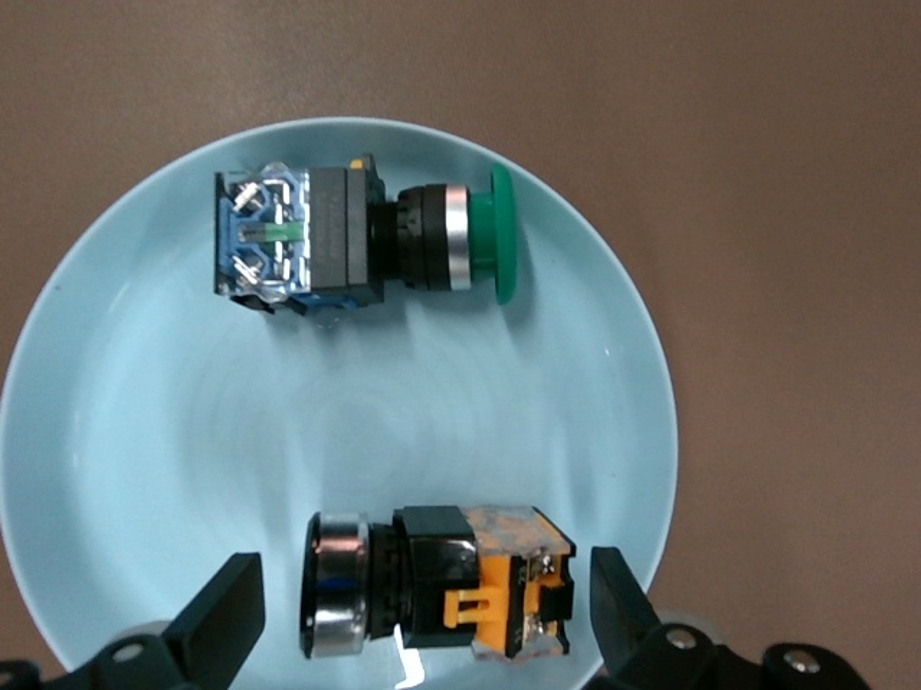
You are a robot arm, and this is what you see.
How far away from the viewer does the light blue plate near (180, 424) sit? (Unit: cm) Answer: 16.7 cm.
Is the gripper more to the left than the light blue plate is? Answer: No.
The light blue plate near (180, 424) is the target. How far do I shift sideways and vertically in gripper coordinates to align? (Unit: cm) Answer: Left: 7.5 cm / up: 4.0 cm.
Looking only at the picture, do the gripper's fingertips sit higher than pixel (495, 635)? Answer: Yes.
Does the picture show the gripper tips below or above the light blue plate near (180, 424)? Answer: Below.
